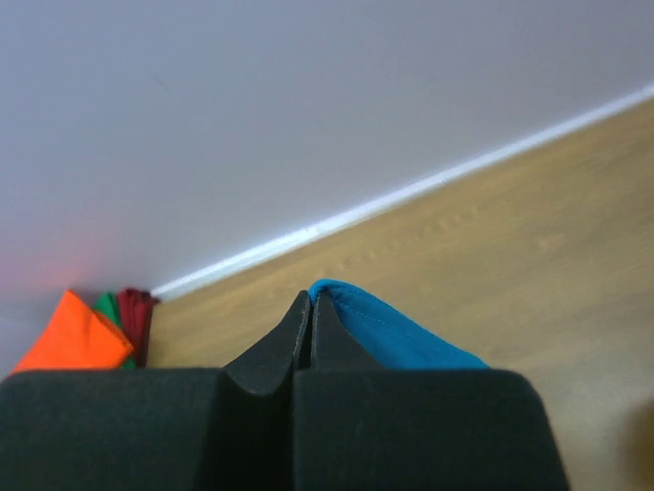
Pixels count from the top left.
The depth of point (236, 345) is 637 mm.
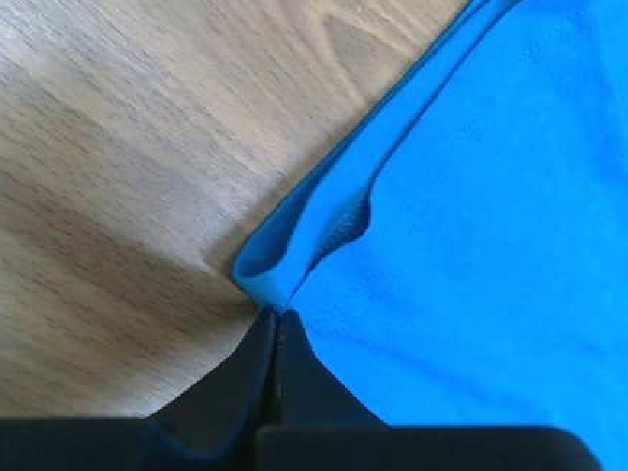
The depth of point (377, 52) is 159 mm.
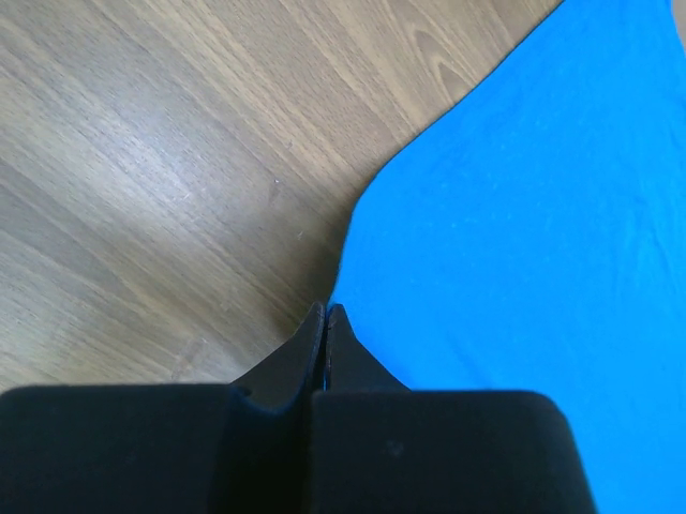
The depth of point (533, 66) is 287 mm.
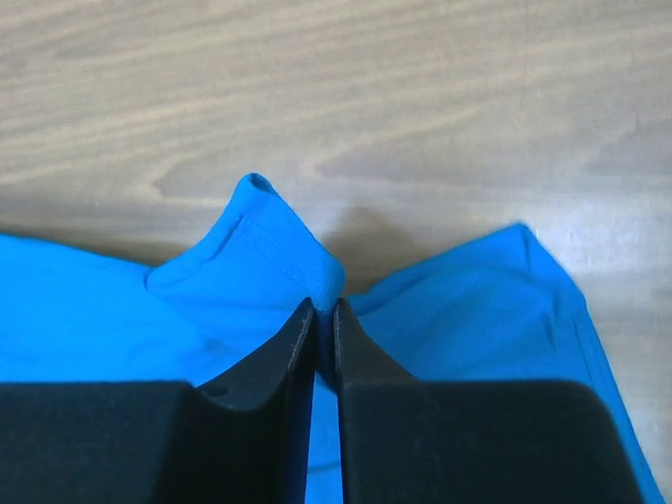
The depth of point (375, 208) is 229 mm.
